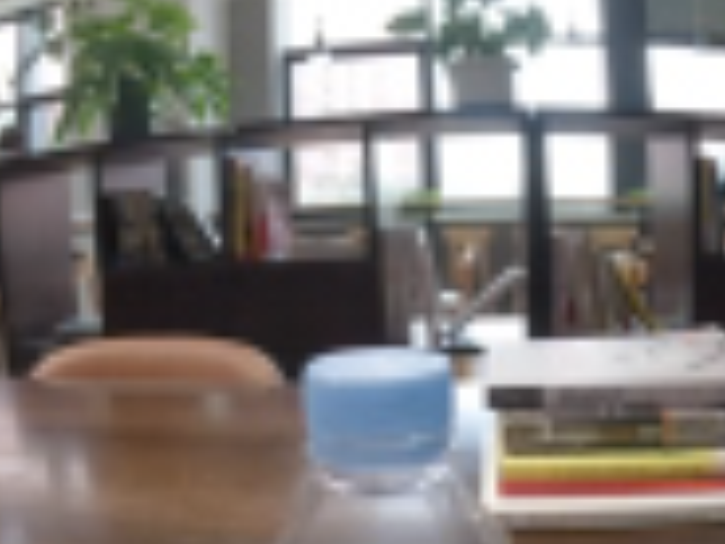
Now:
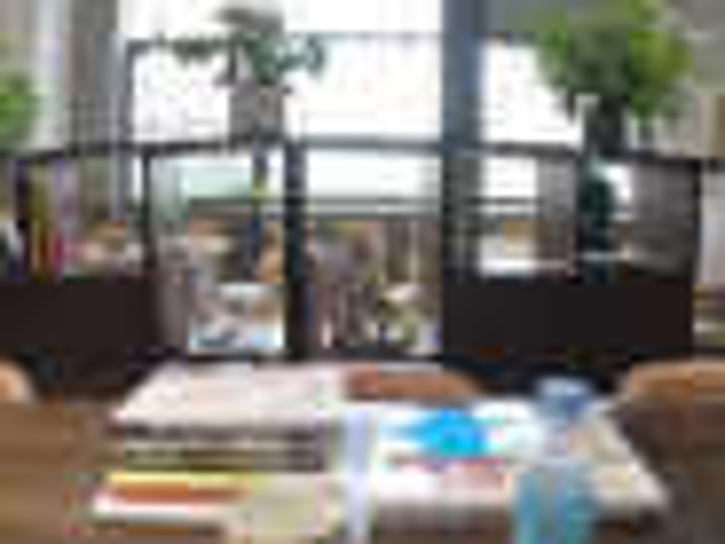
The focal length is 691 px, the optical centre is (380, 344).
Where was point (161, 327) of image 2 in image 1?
[386, 317]
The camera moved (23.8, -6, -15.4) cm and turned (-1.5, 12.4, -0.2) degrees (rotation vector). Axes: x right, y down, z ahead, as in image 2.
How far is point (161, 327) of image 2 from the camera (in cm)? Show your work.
Same point in image 1: (386, 317)
Lens distortion: too large to triangulate
Depth ≈ 175.3 cm
